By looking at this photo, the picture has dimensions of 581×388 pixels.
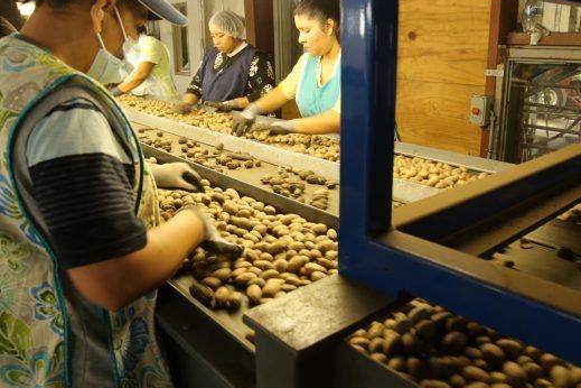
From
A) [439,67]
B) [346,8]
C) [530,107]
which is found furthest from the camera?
[439,67]

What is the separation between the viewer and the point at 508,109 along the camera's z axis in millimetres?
4218

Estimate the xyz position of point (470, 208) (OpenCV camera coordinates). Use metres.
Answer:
(0.44, 0.03, 1.19)

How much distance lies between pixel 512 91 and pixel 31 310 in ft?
13.5

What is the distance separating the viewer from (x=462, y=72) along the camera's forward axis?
4.62 meters

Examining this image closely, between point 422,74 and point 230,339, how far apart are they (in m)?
4.45

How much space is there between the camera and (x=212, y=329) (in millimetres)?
1282

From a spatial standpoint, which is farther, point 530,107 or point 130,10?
point 530,107

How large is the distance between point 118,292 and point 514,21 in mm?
4324

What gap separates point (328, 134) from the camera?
331cm

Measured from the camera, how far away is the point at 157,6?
4.55 ft

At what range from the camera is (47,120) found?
3.04 ft

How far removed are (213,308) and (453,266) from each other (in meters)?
0.70

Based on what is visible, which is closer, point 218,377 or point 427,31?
point 218,377

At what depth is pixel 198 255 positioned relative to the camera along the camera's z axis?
1587 millimetres

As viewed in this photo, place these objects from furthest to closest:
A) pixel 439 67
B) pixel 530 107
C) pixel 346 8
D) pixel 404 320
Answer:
1. pixel 439 67
2. pixel 530 107
3. pixel 404 320
4. pixel 346 8

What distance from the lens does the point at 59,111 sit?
3.08 feet

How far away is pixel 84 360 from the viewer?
117cm

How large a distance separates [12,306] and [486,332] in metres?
1.06

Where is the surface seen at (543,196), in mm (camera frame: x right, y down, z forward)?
(755, 8, 1455)

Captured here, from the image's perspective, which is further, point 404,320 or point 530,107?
point 530,107

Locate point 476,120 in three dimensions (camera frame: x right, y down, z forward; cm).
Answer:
(167, -66, 437)

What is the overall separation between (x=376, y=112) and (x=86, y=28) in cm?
72
